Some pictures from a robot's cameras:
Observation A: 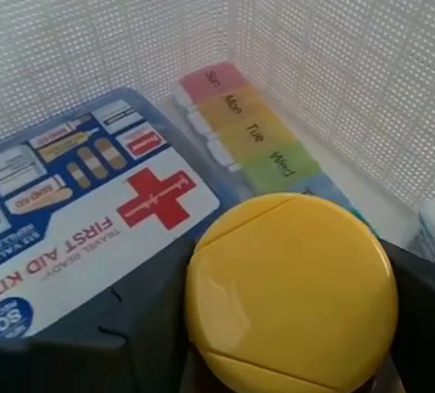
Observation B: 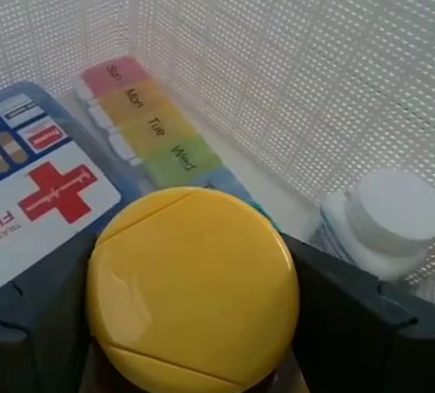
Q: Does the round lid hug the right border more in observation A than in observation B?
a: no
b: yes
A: b
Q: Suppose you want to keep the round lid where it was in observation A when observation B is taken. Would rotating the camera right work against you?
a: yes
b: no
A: a
